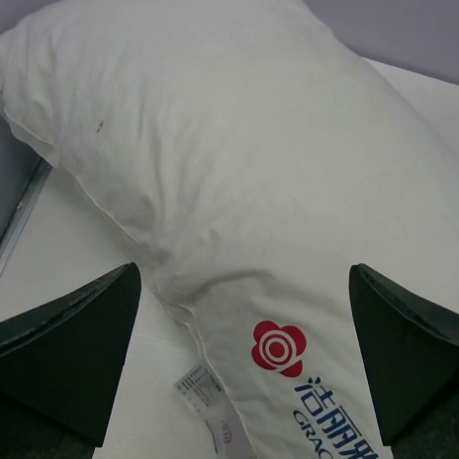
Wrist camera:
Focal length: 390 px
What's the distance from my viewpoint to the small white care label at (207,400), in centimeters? 35.9 centimeters
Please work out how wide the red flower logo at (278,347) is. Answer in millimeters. 36 millimeters
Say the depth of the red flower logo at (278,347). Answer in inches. 10.9 inches
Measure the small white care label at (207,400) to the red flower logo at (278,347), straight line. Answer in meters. 0.128 meters
